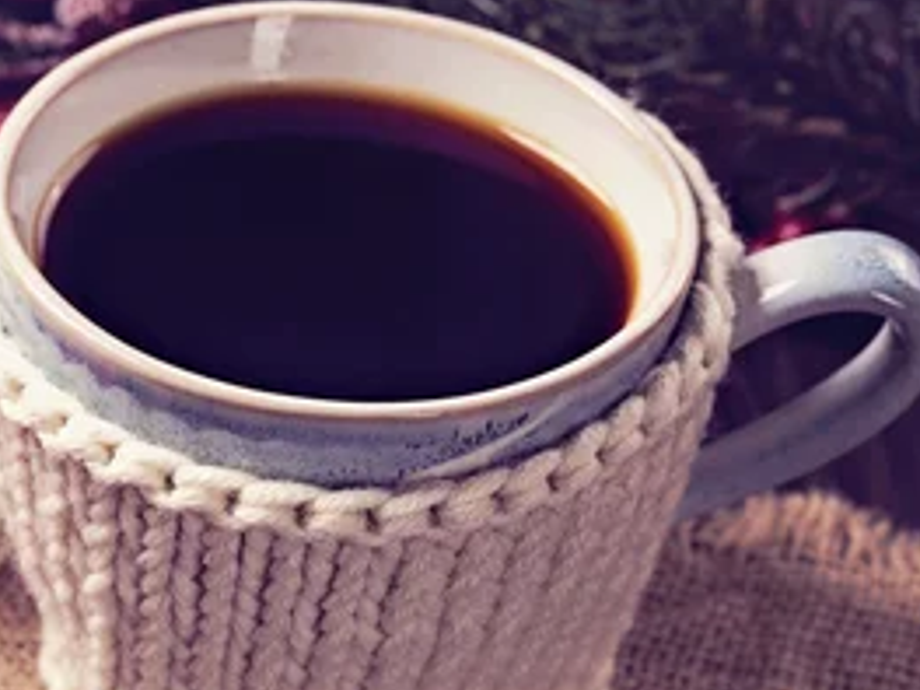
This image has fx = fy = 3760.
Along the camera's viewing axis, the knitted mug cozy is 458 millimetres out.
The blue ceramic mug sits 439 millimetres from the camera.
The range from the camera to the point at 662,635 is 530 millimetres.
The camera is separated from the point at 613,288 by 473 millimetres.
